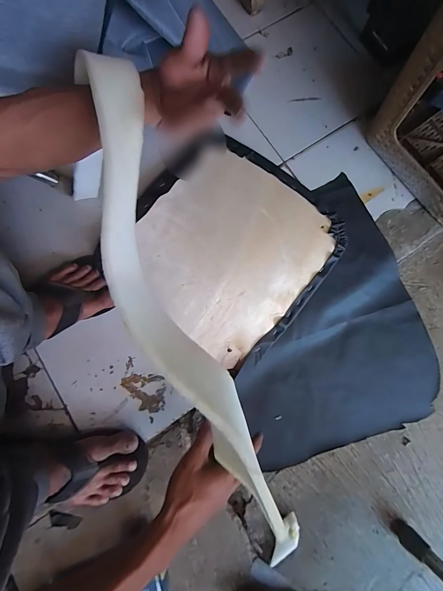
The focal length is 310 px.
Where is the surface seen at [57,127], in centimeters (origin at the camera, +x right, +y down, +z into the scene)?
(-18.7, -19.8, 33.1)

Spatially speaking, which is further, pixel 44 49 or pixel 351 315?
pixel 351 315

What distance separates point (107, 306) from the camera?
0.574 metres

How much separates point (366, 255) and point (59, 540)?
0.733m

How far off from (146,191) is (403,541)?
29.18 inches

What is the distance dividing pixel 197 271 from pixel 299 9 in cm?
67.2

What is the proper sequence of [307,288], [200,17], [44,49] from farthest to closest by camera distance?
[307,288] > [44,49] > [200,17]

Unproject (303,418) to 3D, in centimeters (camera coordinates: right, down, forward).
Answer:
(15.0, 20.3, 58.6)

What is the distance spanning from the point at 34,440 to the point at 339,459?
52.4 centimetres

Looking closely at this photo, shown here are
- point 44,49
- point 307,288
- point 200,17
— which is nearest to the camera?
point 200,17

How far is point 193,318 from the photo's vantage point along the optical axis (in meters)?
0.562

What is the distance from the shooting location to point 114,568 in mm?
386

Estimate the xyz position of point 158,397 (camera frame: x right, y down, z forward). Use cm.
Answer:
(-10.7, 16.4, 58.6)

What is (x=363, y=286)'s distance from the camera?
59.0 centimetres

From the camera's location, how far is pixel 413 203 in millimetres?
588

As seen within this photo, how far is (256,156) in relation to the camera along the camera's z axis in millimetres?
574

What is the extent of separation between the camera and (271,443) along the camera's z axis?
0.581m

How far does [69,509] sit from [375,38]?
1082 mm

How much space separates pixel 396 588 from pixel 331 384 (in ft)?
1.042

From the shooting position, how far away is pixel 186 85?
0.303 meters

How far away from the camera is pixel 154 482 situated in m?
0.592

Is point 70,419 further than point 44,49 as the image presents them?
Yes
